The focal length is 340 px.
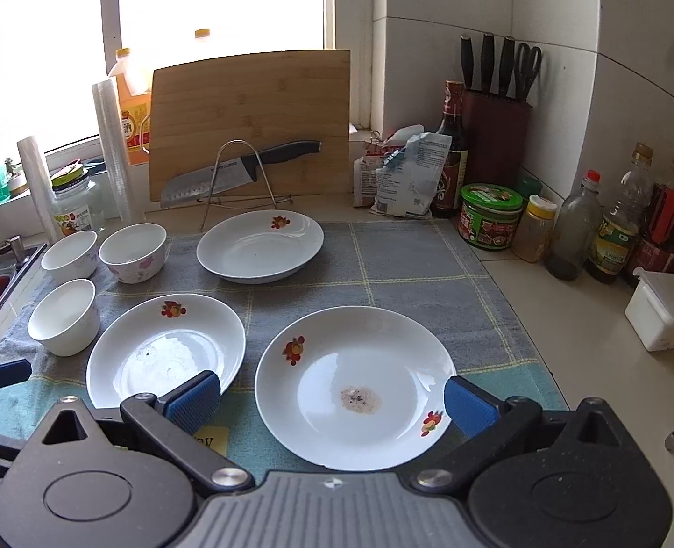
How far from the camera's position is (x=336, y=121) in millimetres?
524

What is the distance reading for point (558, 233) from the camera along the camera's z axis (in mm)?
449

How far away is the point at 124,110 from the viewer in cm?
51.5

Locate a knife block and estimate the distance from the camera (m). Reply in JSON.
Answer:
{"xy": [497, 130], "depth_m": 0.518}

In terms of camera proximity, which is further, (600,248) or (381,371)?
(600,248)

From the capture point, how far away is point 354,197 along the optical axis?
61.7 cm

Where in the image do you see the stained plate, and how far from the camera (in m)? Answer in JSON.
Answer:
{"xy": [355, 387], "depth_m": 0.318}

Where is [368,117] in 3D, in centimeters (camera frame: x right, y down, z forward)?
(6.8, -34.3, 70.0)

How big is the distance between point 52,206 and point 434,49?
77.9 centimetres

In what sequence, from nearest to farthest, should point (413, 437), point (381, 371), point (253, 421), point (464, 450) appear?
point (464, 450), point (413, 437), point (253, 421), point (381, 371)

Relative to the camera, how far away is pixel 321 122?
1.720 feet

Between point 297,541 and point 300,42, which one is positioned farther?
point 300,42

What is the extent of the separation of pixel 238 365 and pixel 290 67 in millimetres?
468

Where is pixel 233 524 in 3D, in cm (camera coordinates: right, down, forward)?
(-1.6, 3.8, 4.1)

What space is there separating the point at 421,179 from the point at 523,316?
0.279 metres

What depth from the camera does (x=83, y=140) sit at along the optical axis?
62.9 centimetres

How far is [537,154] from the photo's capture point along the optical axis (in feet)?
1.682

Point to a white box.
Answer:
(672,317)

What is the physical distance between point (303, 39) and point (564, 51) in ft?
1.752

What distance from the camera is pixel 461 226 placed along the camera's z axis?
21.54 inches
